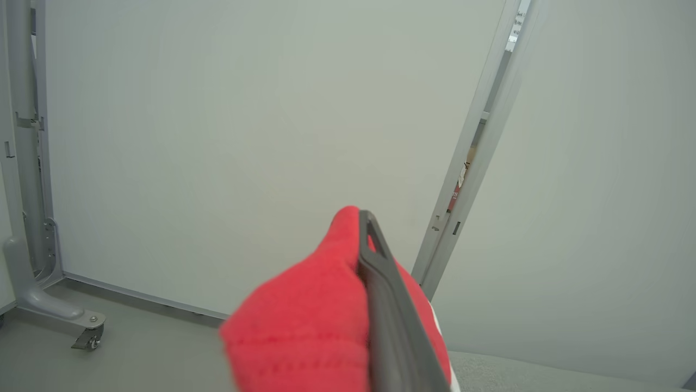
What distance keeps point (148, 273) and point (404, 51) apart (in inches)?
33.12

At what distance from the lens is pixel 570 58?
0.539 metres

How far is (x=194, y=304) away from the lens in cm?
72.5

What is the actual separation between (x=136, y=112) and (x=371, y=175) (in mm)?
551

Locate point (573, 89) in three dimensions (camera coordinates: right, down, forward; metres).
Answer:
(0.487, -0.226, 0.556)

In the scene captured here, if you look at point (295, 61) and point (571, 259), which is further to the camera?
point (571, 259)

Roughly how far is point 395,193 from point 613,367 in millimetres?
864

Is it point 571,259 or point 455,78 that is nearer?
point 455,78

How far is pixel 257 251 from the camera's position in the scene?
67.6cm

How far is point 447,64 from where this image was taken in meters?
0.552

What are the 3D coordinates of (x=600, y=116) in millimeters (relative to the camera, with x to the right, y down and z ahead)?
(559, -172, 568)

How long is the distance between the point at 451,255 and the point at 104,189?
88.1 centimetres

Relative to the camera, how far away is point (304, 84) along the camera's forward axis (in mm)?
567

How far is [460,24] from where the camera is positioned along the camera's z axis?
20.87 inches

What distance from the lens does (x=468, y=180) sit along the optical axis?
620mm

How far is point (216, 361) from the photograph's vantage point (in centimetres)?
67.1

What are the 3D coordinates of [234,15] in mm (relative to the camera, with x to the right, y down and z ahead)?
(-227, -359, 525)

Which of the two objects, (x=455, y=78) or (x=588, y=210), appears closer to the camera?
(x=455, y=78)

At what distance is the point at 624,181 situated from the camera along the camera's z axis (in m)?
0.603

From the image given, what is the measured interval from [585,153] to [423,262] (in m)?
0.446

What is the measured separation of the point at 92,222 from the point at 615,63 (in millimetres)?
1286
